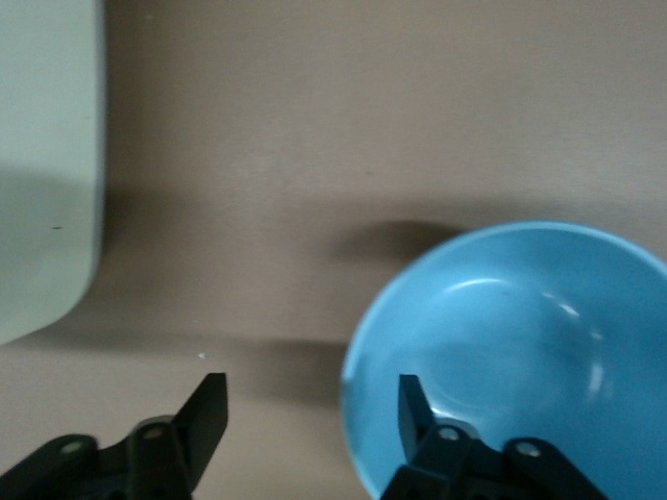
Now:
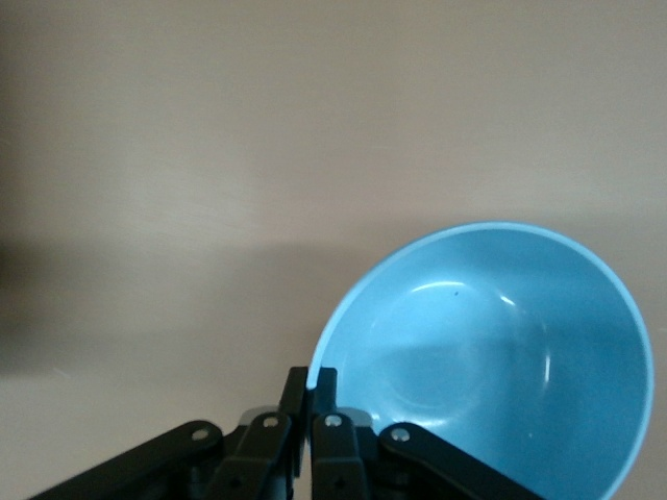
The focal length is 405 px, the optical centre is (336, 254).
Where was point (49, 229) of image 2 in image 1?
[213, 154]
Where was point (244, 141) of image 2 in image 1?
[513, 39]
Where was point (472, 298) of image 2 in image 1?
moved
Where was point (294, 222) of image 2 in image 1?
[572, 169]
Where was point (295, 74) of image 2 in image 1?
out of view
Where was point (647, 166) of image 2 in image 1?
out of view
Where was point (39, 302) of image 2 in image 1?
[190, 258]
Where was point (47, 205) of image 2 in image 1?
[213, 119]
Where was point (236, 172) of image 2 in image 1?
[495, 87]
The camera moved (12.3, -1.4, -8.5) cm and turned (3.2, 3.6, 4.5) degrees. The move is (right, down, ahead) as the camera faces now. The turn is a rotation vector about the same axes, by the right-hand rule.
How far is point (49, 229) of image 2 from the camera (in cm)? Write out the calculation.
Match in image 1: (213, 154)
Lens distortion: small
Corrected for the turn = (213, 154) rotated by (-3.2, -3.6, -4.5) degrees = (180, 187)
Shift in x = 180 - 49 = 131 px
Pixels from centre = 180 - 336 = -156 px
Depth = (focal length * move right - pixels from centre * move ahead) / shift = (405 * 12.3 - (-156) * (-8.5)) / 131 = (4981.5 - 1326) / 131 = 3655.5 / 131 = 27.9 cm
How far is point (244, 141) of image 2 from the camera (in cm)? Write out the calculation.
Match in image 1: (513, 39)
Lens distortion: small
Corrected for the turn = (513, 39) rotated by (-3.2, -3.6, -4.5) degrees = (464, 60)
Shift in x = 464 - 244 = 220 px
Pixels from centre = 464 - 336 = 128 px
Depth = (focal length * move right - pixels from centre * move ahead) / shift = (405 * 12.3 - 128 * (-8.5)) / 220 = (4981.5 - (-1088)) / 220 = 6069.5 / 220 = 27.6 cm
